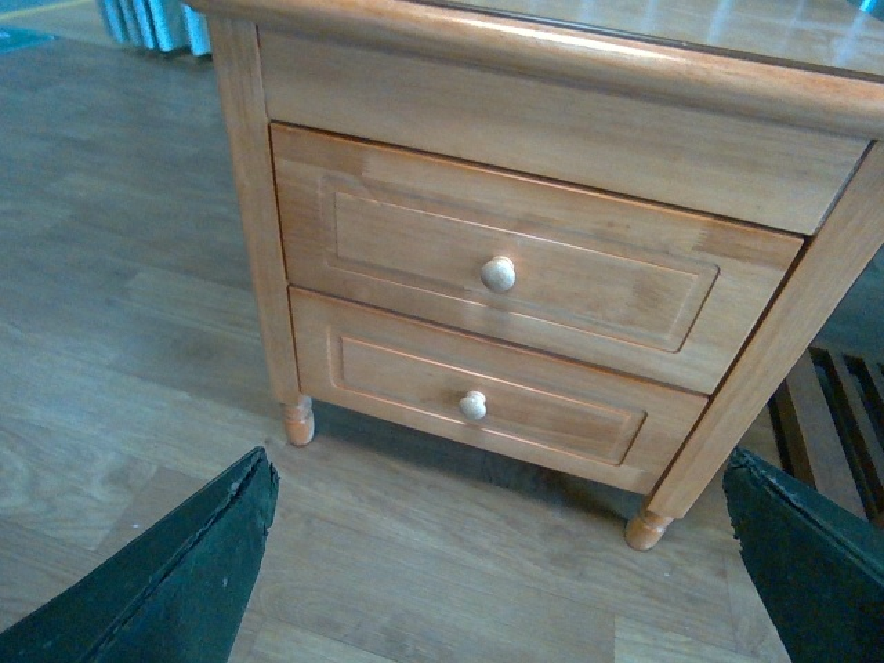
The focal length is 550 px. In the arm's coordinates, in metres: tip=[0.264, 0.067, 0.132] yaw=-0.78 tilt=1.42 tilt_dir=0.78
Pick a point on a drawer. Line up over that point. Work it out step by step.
Drawer: at (640, 289)
Where the gripper would land: below the image
Offset right in the image ≈ 0.143 m
Offset up in the image ≈ 0.265 m
Image right, in the arm's axes = (cos(yaw), sin(yaw)) = (cos(-0.78), sin(-0.78)) = (0.711, -0.703)
Image up, in the arm's axes = (-sin(yaw), cos(yaw)) = (0.703, 0.711)
Move = offset right × image right + offset up × image up = 0.143 × (0.711, -0.703) + 0.265 × (0.703, 0.711) = (0.288, 0.088) m
Goal = tip + move = (0.264, 0.067) + (0.288, 0.088) = (0.552, 0.155) m
Length of the move = √(0.288² + 0.088²) = 0.301 m
Lined up before the move (within 0.02 m)? 0.301 ≥ 0.02, so no
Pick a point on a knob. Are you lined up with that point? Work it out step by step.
Knob: at (499, 272)
Where the gripper would land: below the image
Offset right in the image ≈ 0.042 m
Offset up in the image ≈ 0.273 m
Image right, in the arm's axes = (cos(yaw), sin(yaw)) = (cos(-0.78), sin(-0.78)) = (0.711, -0.703)
Image up, in the arm's axes = (-sin(yaw), cos(yaw)) = (0.703, 0.711)
Move = offset right × image right + offset up × image up = 0.042 × (0.711, -0.703) + 0.273 × (0.703, 0.711) = (0.222, 0.165) m
Goal = tip + move = (0.264, 0.067) + (0.222, 0.165) = (0.486, 0.232) m
Length of the move = √(0.222² + 0.165²) = 0.277 m
Lined up (within 0.02 m)? 0.277 ≥ 0.02, so no
